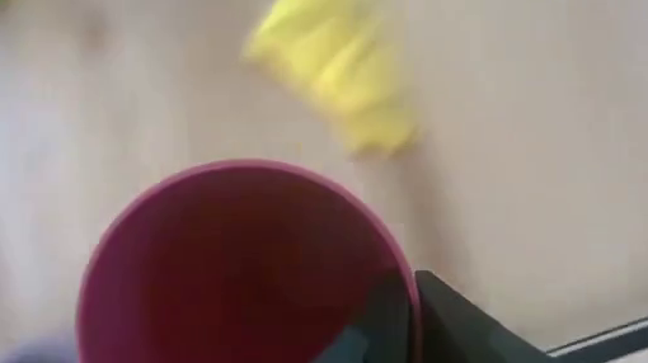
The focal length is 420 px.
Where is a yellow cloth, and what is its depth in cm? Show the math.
Position in the image: (317, 43)
Endpoints: (315, 103), (379, 31)
Apparent span = sqrt((379 - 315)**2 + (103 - 31)**2) = 96 px
True span ~ 8.7 cm
Distance from the camera = focal length * true span / apparent span = 420 * 8.7 / 96 = 38.1 cm
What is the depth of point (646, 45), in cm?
37.2
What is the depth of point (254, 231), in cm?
13.2
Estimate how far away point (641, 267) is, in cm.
34.9
